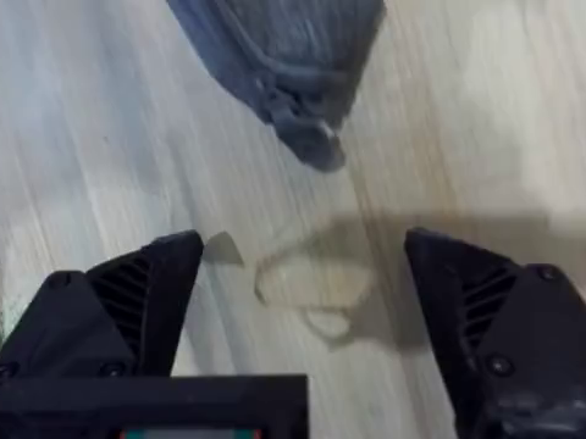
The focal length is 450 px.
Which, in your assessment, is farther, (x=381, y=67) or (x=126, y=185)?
(x=126, y=185)

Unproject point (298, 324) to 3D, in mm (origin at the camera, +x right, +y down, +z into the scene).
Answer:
(3, 55, 234)

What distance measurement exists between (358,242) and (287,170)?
0.167 ft

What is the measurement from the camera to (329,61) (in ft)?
0.559

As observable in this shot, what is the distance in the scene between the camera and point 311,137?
0.605 feet

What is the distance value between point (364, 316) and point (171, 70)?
0.532ft

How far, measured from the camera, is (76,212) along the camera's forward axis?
257 mm

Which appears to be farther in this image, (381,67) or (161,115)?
(161,115)

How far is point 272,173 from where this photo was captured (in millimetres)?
228

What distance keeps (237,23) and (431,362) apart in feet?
0.583

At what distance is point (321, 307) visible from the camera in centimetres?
23.1

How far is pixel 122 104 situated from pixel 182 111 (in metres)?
0.035

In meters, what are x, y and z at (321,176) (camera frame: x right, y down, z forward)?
(0.014, -0.022, 0.222)

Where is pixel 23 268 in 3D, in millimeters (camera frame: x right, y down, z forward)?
(-161, 29, 269)

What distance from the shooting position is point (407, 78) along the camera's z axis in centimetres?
20.7

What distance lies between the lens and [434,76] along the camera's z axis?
205 millimetres

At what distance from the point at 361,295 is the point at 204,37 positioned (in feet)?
0.458

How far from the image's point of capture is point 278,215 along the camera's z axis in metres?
0.230

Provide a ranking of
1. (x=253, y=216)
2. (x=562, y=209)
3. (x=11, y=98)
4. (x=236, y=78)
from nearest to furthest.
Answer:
(x=236, y=78), (x=562, y=209), (x=253, y=216), (x=11, y=98)

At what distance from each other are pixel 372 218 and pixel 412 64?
75 mm

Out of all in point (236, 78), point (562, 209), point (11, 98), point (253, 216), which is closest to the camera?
point (236, 78)

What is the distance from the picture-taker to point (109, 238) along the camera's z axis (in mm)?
254

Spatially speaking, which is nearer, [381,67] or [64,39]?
[381,67]
